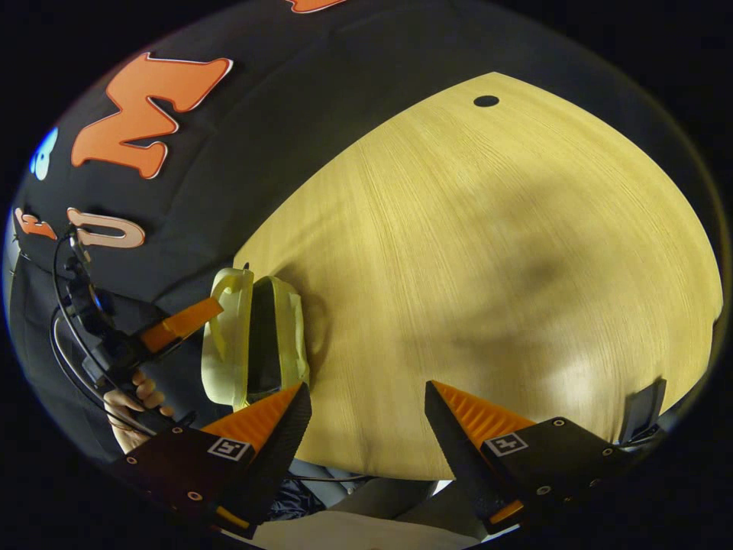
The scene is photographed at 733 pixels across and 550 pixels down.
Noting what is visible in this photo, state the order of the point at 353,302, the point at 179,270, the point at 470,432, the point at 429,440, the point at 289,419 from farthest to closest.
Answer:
the point at 179,270, the point at 353,302, the point at 429,440, the point at 289,419, the point at 470,432

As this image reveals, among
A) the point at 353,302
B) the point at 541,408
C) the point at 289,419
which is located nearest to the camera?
the point at 289,419

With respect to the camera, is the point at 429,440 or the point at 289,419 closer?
the point at 289,419

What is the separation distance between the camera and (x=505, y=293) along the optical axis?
25.3 centimetres

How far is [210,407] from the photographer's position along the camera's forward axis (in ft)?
2.592

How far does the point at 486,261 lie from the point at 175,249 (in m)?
0.881

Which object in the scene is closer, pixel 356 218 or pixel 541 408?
pixel 541 408

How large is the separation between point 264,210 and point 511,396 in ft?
2.492

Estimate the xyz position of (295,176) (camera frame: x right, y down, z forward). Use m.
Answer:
(-0.186, -0.298, 0.584)

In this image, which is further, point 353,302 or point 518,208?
point 353,302

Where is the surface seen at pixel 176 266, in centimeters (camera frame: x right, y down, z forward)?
(-70.2, -4.0, 71.4)

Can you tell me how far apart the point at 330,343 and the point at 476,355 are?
24.4 cm

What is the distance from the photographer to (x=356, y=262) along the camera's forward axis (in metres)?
0.424

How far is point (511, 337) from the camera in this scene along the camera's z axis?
232 mm

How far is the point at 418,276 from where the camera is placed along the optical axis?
33.5 cm

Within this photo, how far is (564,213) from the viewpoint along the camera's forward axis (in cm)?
21.9

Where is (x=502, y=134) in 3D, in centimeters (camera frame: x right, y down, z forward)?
(22.2, -26.1, 29.1)

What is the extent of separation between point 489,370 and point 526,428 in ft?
0.630

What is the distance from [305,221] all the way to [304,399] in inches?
20.21

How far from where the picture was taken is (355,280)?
41.2 centimetres

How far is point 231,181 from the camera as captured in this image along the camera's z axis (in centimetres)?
51.4

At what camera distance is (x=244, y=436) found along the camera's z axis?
75 millimetres

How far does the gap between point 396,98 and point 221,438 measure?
0.642m
